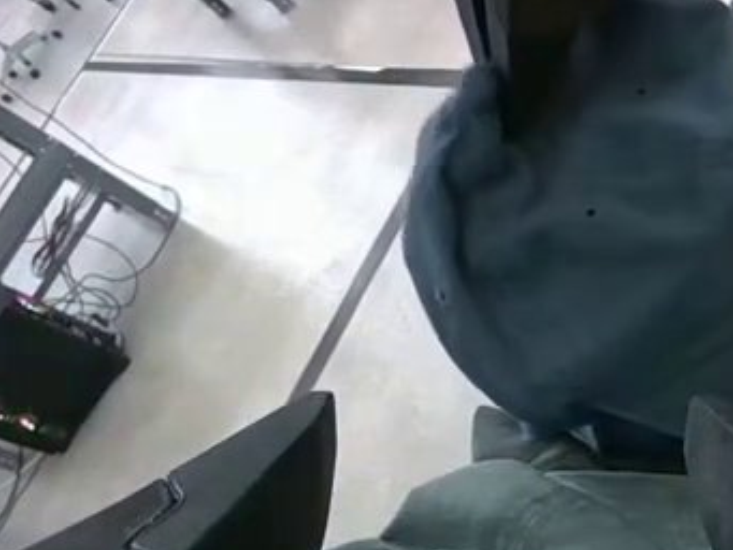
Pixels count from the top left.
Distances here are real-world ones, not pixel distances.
The spot at pixel (362,411) to the spot at pixel (87,215), how far? No need to be exact. Tell me briefly.
The distance is about 6 feet.
So how far away from us is the spot at pixel (37,520) in this picture? No need to be exact. Tell me briefly.
Roughly 9 feet from the viewpoint.
What's the camera depth reading for the spot at pixel (87,215)? No need to be exact. Tell me briefly.
About 10 feet from the camera.
please estimate depth for the spot at pixel (203,16)
No need to be exact. Tell me briefly.
Roughly 14 feet.
Estimate how far from the lens the spot at pixel (362,411) is. No need to be exact. Tell me briefly.
The camera is 6 feet from the spot at pixel (362,411).
Guess how far the spot at pixel (327,48) is from the lens. No need to be exact. Tell me briefly.
10 feet or so.
So is the spot at pixel (525,389) further from the camera than 2 feet, would you say? Return a boolean.
False
